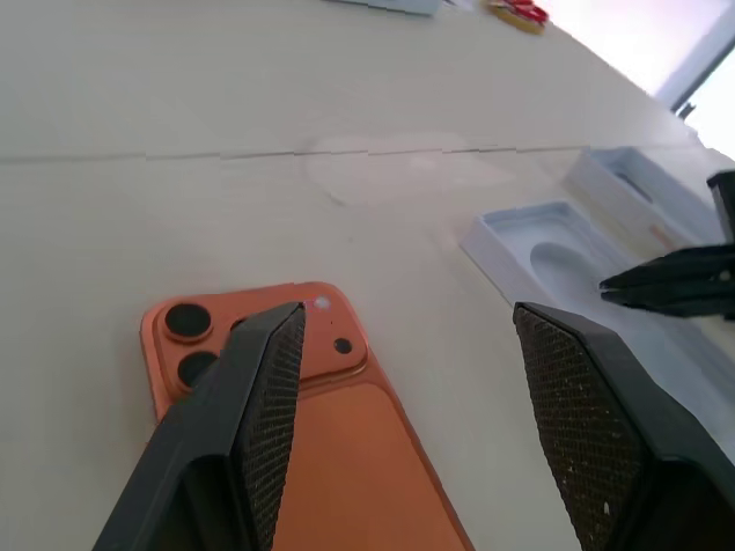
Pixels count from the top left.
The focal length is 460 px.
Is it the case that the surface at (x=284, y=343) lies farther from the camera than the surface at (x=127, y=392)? No
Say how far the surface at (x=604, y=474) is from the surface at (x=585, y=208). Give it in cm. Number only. 34.7
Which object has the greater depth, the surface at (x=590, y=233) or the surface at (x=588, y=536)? surface at (x=590, y=233)
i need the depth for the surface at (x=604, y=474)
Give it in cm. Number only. 6.5
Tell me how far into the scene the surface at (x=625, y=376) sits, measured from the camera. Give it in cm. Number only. 6.7
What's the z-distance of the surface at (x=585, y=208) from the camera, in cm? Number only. 37.0
